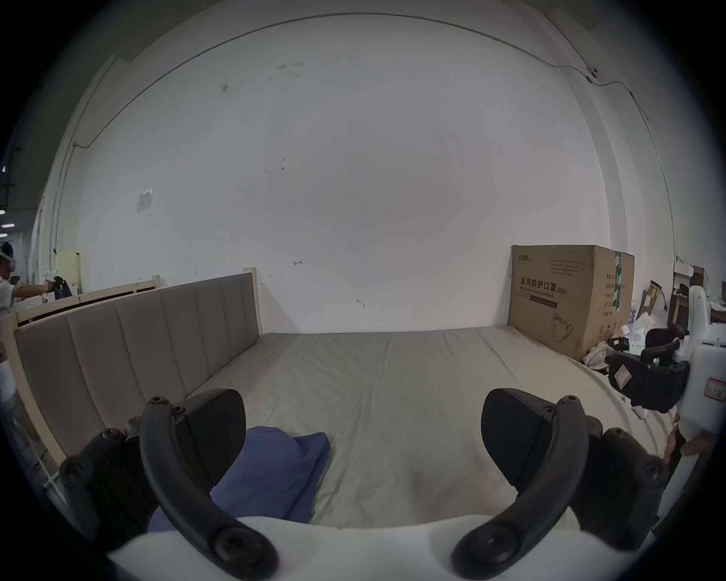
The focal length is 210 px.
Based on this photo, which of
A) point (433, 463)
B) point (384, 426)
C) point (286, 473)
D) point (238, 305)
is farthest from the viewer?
point (238, 305)

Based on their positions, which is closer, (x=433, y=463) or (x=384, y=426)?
(x=433, y=463)

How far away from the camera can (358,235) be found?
1.087 m

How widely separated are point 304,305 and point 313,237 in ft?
1.216

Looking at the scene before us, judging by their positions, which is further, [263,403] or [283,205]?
[283,205]

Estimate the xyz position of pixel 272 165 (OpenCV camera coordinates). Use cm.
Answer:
(-51.6, -71.4, 102.0)

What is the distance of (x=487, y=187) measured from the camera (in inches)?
40.14

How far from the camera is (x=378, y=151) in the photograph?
1.003 meters

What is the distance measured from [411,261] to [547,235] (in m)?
0.990

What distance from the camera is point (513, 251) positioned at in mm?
1093

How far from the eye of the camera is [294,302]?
114.5 cm

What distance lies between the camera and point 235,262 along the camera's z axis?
1.106 metres

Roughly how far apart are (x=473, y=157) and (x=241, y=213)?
1385mm

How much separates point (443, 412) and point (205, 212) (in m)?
1.563

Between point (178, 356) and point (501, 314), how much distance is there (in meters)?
1.589

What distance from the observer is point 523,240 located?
42.21 inches

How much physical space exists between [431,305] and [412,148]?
0.880 m

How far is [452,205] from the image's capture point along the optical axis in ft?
3.439

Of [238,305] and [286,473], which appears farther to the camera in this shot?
[238,305]

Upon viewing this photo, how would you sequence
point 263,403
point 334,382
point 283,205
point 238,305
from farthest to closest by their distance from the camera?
1. point 283,205
2. point 238,305
3. point 334,382
4. point 263,403

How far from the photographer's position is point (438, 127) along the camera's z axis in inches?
37.79

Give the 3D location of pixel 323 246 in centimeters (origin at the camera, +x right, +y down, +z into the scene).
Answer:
(-20.6, -23.6, 109.8)

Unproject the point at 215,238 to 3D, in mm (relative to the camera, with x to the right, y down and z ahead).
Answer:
(-896, -319, 1083)
